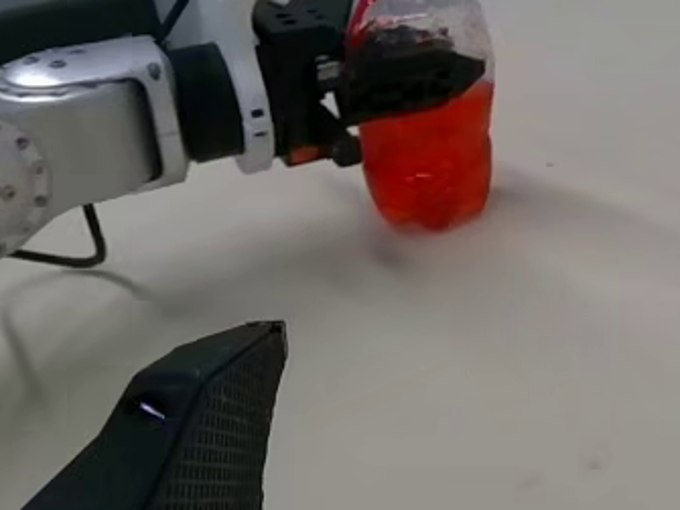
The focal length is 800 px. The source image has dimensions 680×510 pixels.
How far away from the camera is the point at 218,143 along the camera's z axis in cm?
35.0

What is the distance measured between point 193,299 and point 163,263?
0.05 m

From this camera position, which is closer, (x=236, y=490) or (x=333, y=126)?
(x=236, y=490)

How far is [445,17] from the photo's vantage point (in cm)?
36.0

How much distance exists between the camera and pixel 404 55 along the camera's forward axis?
0.35m

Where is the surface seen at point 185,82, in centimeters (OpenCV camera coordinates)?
(-6.2, -7.0, 33.9)

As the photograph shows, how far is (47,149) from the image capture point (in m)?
0.32

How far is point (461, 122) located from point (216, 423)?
1.037 ft

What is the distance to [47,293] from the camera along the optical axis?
0.42 metres

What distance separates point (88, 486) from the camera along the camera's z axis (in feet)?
0.22

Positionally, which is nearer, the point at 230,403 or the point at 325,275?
the point at 230,403

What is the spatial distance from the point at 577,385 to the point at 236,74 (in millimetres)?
185

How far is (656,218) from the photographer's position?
375 mm

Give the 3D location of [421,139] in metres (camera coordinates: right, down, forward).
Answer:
(0.039, -0.054, 0.379)

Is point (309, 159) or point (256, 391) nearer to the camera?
point (256, 391)

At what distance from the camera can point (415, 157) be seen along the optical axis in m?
0.38

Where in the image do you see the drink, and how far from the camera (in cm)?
(423, 167), 38.7 cm

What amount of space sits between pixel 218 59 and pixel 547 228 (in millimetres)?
172
